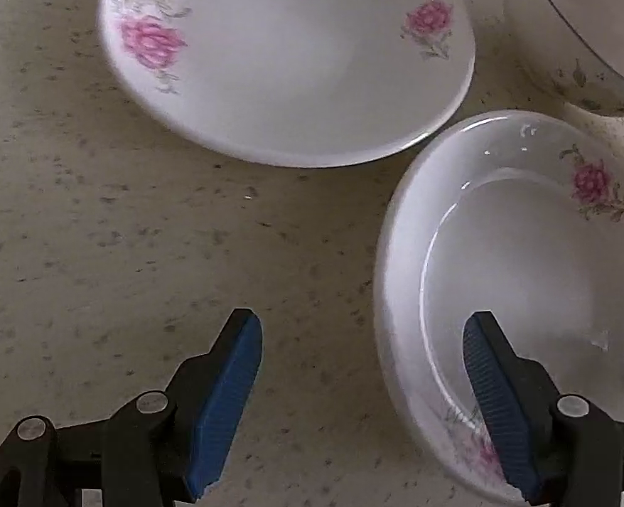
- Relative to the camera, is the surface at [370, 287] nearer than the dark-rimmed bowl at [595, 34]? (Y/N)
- Y
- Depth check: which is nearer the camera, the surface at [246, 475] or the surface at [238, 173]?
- the surface at [246, 475]
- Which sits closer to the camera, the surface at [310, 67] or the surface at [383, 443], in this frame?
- the surface at [383, 443]
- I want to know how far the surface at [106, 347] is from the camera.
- 14 centimeters
